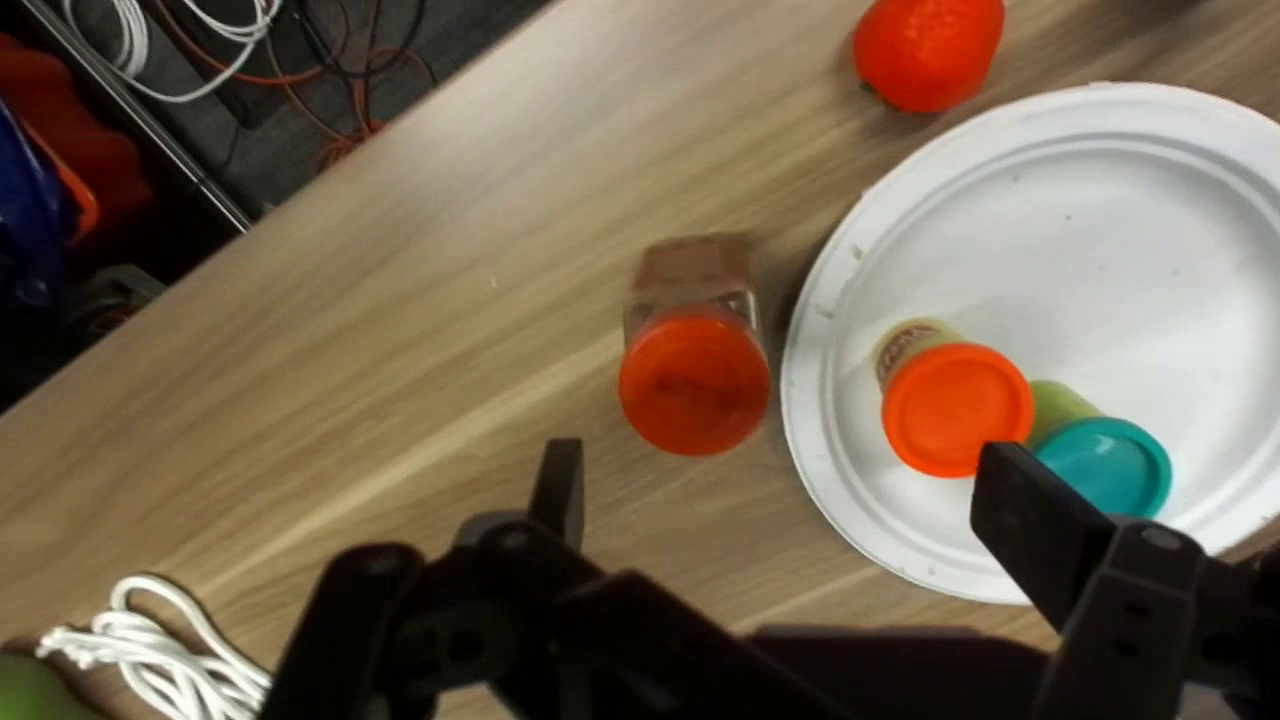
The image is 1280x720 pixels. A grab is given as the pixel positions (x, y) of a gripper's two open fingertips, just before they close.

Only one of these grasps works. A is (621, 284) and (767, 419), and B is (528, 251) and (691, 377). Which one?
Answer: A

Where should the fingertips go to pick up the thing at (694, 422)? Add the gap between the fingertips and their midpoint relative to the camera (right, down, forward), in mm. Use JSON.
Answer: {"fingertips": [[598, 369], [798, 336]], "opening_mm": 64, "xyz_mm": [17, -3, 233]}

